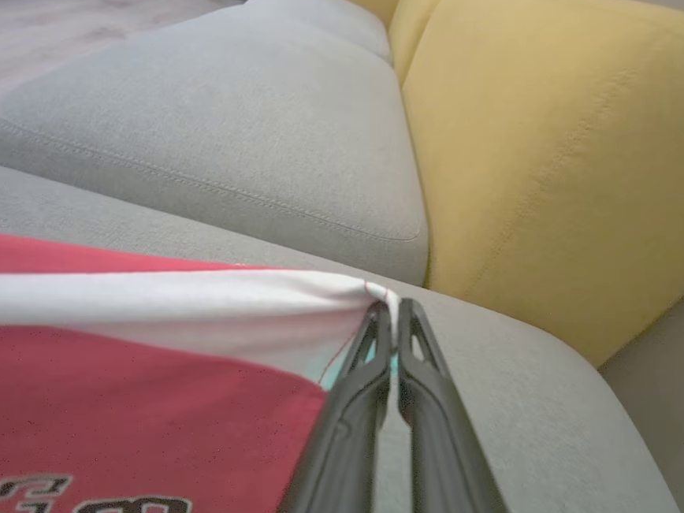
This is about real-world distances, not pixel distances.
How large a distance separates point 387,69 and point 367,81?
28.3 cm

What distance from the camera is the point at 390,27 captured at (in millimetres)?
2217

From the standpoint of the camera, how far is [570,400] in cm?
31.5

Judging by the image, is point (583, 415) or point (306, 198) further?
point (306, 198)

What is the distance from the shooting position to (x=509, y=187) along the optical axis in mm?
440

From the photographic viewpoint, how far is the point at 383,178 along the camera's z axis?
59.0cm

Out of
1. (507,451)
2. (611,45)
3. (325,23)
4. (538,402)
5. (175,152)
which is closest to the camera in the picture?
(507,451)

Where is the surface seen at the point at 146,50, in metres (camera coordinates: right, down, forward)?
(-0.307, -0.326, 0.666)

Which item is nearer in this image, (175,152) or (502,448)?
(502,448)

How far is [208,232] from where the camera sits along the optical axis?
356mm

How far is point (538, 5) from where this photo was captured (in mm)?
557

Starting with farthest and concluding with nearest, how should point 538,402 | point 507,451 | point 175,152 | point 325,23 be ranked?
point 325,23 → point 175,152 → point 538,402 → point 507,451

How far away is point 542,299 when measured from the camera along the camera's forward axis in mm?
468

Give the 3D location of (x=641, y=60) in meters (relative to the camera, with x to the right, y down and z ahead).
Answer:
(0.282, -0.187, 0.342)

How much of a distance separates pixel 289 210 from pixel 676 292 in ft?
1.67

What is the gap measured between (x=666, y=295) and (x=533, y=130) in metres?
0.28

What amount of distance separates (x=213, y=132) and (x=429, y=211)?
13.22 inches

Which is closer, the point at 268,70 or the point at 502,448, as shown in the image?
the point at 502,448

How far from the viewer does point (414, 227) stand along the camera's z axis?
545mm

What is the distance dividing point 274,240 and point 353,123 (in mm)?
319

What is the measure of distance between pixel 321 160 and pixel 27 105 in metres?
0.33

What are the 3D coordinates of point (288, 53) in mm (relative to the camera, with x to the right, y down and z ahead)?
(-114, -438, 882)

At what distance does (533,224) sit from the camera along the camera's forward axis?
1.387ft
